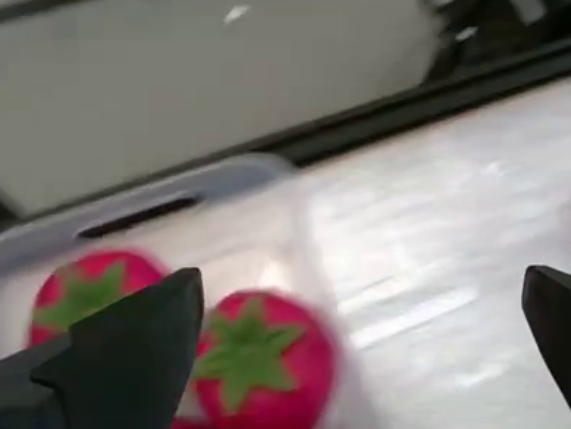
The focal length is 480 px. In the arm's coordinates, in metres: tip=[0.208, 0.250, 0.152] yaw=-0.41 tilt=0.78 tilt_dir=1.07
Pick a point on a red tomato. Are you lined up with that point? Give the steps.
Red tomato: pixel (266, 350)
Where the gripper would land if lowered straight down: (324, 354)
Error right in the picture ≈ -0.024 m
Error up in the picture ≈ 0.000 m
Picture right, in the arm's axes = (cos(yaw), sin(yaw)) = (cos(-0.41), sin(-0.41)) = (0.917, -0.399)
Picture up, in the arm's axes = (-sin(yaw), cos(yaw)) = (0.399, 0.917)
Move = error right × picture right + error up × picture up = -0.024 × (0.917, -0.399) + 0.000 × (0.399, 0.917) = (-0.022, 0.010) m
Target = tip + move = (0.208, 0.250) + (-0.022, 0.010) = (0.186, 0.260) m
Length of the move = √((-0.022)² + 0.010²) = 0.024 m
Lined up (within 0.02 m)? 0.024 ≥ 0.02, so no
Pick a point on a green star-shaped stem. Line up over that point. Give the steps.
Green star-shaped stem: pixel (90, 294)
Where the gripper would land if lowered straight down: (324, 354)
Error right in the picture ≈ -0.096 m
Error up in the picture ≈ 0.023 m
Picture right, in the arm's axes = (cos(yaw), sin(yaw)) = (cos(-0.41), sin(-0.41)) = (0.917, -0.399)
Picture up, in the arm's axes = (-sin(yaw), cos(yaw)) = (0.399, 0.917)
Move = error right × picture right + error up × picture up = -0.096 × (0.917, -0.399) + 0.023 × (0.399, 0.917) = (-0.079, 0.059) m
Target = tip + move = (0.208, 0.250) + (-0.079, 0.059) = (0.129, 0.309) m
Length of the move = √((-0.079)² + 0.059²) = 0.099 m
Lined up to begin with (within 0.02 m)? 0.099 ≥ 0.02, so no
